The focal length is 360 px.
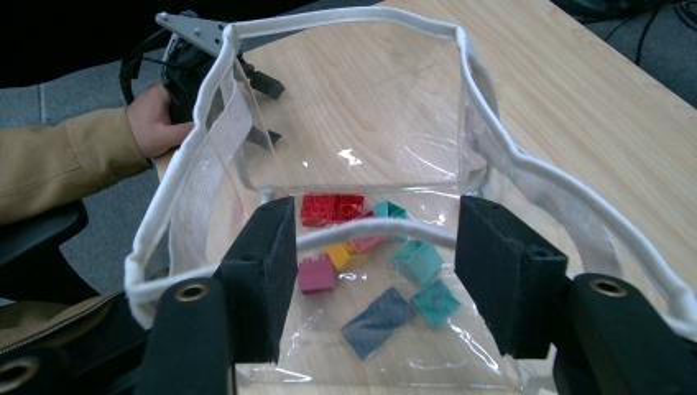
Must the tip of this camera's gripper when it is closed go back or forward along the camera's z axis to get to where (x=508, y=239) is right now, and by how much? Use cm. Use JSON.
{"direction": "back", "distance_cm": 3.5}

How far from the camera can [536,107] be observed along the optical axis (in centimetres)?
43.4

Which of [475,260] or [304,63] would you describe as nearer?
[475,260]

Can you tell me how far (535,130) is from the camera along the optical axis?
1.368ft

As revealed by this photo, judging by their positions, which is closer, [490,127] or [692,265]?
[490,127]

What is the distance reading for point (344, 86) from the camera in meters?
0.472

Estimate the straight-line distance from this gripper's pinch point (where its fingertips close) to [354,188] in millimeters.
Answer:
284

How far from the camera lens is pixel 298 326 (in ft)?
1.077

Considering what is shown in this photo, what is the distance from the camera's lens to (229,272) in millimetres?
71

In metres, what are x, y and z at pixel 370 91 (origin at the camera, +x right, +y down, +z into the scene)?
(0.030, -0.138, 0.465)

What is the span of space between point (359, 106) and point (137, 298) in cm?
37.5

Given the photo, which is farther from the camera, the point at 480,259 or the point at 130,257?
the point at 130,257

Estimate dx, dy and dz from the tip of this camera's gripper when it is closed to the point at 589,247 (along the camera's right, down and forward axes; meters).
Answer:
(0.122, 0.021, 0.079)

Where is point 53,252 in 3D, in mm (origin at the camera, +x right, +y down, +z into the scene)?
(-349, 65, 420)

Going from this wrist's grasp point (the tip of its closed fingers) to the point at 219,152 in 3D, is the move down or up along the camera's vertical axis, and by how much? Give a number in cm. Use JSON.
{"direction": "up", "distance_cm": 3.9}

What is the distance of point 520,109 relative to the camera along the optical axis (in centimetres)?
43.4

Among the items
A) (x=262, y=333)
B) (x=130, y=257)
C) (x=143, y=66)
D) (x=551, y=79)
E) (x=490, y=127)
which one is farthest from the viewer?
(x=143, y=66)

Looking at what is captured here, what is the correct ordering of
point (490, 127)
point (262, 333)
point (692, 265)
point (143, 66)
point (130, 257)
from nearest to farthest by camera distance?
point (262, 333)
point (130, 257)
point (490, 127)
point (692, 265)
point (143, 66)

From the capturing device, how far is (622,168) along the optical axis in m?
0.385

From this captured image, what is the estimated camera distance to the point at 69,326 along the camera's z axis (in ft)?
1.264

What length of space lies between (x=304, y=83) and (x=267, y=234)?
0.433 m

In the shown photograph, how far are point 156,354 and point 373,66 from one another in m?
0.483

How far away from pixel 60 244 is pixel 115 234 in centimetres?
84.3

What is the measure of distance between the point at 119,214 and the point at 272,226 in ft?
4.277

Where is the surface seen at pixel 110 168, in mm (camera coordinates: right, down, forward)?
(-267, -32, 400)

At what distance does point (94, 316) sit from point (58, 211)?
12.8cm

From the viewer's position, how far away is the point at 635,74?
447mm
